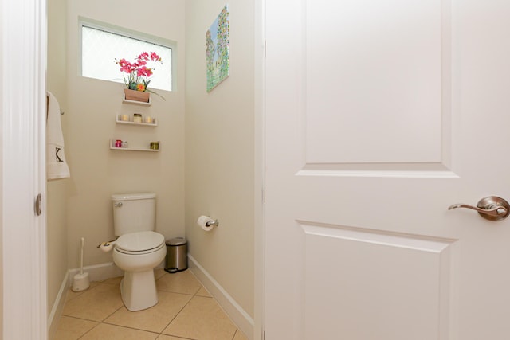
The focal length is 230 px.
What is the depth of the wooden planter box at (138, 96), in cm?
214.4
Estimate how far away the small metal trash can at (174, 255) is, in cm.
221.7
